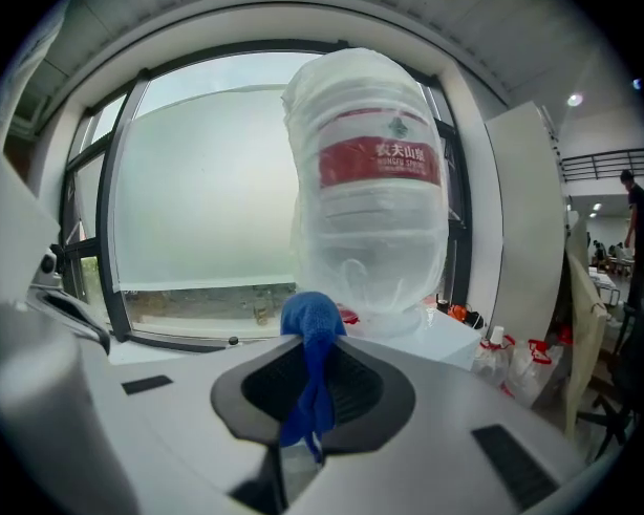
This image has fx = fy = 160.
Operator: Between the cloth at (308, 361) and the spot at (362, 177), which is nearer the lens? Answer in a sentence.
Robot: That's the cloth at (308, 361).
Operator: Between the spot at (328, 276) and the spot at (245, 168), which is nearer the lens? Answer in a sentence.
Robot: That's the spot at (328, 276).
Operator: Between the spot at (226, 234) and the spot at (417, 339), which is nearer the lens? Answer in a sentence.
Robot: That's the spot at (417, 339).
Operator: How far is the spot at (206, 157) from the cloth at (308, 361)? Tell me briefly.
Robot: About 42.7 inches, straight-line.
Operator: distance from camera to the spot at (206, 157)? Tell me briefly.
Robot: 27.2 inches.
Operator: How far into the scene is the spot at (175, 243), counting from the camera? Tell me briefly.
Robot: Estimated at 28.0 inches.
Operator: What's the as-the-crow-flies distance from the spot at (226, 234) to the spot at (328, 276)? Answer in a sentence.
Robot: The distance is about 30.5 inches.
